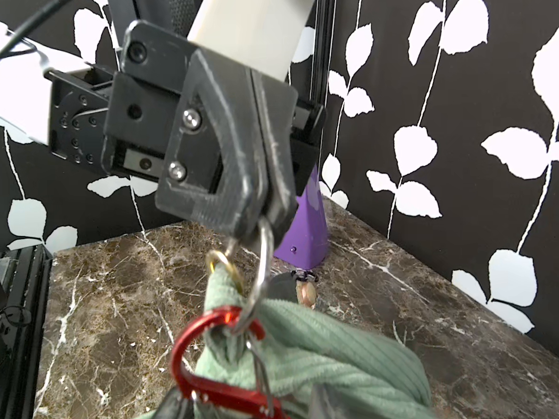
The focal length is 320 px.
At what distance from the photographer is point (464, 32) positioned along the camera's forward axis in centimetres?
55.2

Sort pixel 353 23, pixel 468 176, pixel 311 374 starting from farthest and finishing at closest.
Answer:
pixel 353 23
pixel 468 176
pixel 311 374

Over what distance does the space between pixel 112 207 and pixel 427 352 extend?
2.256ft

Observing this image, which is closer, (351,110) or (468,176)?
(468,176)

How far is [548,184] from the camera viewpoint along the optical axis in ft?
1.625

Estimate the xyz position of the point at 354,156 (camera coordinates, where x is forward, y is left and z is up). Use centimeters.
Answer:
(82.2, -18.2, 12.2)

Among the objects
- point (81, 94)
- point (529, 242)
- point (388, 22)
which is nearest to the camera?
point (81, 94)

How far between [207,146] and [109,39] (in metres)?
0.638

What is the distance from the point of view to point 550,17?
0.459m

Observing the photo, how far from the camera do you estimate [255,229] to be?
77 mm

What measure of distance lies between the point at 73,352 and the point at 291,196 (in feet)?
1.732

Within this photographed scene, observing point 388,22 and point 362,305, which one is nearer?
point 362,305

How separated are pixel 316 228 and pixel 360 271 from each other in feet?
0.395

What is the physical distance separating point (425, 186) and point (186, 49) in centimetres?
63.2

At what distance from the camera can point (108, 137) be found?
0.138 metres

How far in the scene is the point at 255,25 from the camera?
0.449ft

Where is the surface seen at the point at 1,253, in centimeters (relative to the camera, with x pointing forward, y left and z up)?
(63.1, 60.9, -9.1)

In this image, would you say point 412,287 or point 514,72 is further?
point 412,287

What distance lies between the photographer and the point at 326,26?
31.72 inches

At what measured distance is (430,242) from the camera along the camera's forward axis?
0.678 metres

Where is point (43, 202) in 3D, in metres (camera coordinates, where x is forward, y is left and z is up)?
(0.642, 0.517, 0.013)

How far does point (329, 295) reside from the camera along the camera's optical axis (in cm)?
59.0

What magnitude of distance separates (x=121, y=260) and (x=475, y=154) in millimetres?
690
